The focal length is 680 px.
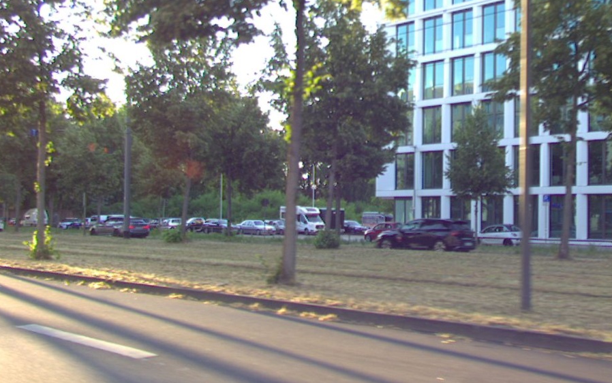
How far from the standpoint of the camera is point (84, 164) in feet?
136

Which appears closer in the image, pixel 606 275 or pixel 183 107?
pixel 606 275

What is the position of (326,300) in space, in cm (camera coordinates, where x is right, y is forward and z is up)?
(32, 991, -154)

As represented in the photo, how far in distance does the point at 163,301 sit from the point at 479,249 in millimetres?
15559

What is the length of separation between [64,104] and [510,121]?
3493 centimetres

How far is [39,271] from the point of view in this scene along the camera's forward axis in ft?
53.8

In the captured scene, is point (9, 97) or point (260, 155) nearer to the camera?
point (9, 97)

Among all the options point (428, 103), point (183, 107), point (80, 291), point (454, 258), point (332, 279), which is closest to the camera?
point (80, 291)

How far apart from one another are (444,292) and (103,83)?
11.3m

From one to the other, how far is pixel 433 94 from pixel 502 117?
22.7ft

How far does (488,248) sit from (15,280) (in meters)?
15.8

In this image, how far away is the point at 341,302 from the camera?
32.0ft

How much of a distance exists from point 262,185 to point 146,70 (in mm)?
16300

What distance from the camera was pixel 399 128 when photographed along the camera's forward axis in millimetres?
27098

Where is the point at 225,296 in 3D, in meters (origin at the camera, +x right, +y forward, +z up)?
(-1.25, 10.95, -1.63)

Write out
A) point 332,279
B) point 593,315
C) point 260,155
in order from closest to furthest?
point 593,315 → point 332,279 → point 260,155

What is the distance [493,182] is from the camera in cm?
3383

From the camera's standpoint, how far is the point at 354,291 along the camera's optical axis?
37.5 feet

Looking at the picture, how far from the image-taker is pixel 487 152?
33.6 metres

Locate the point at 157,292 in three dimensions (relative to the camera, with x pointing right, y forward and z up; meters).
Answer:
(-2.60, 12.25, -1.73)

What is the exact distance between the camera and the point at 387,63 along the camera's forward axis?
27570 millimetres

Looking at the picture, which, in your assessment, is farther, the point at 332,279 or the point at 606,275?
the point at 606,275

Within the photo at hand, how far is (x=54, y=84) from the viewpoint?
1843cm
